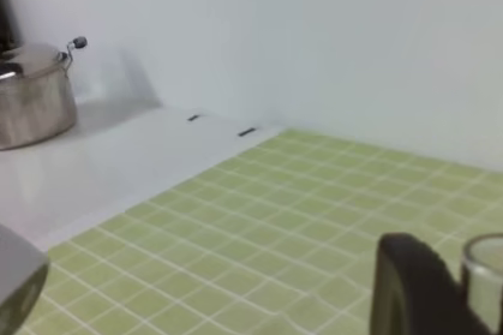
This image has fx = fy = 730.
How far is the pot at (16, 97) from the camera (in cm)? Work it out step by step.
Actual size: about 18.1 cm
Edge pixels: (10, 50), (33, 143)
Size in pixels = sqrt((33 - 10)^2 + (143 - 50)^2) = 96 px
Distance = focal length * actual size / size in pixels = 730 * 18.1 / 96 = 137.6 cm
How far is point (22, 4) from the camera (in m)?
1.707
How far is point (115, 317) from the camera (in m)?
0.684
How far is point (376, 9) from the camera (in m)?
0.889
